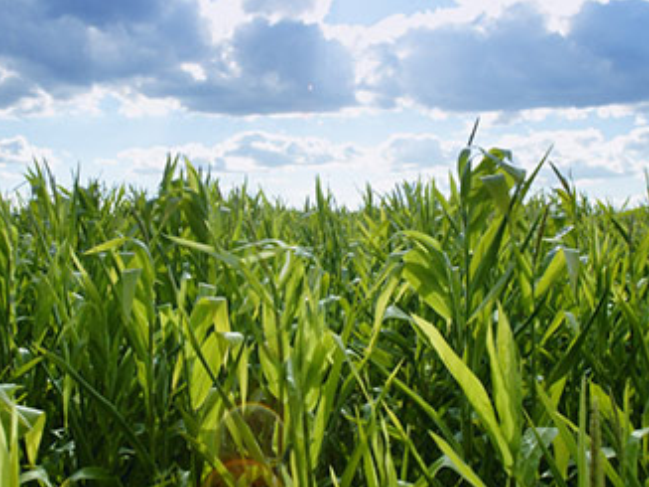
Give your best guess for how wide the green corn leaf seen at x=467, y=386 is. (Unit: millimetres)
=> Around 52 mm, I'd say.
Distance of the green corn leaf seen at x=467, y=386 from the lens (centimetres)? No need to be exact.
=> Approximately 215 cm.
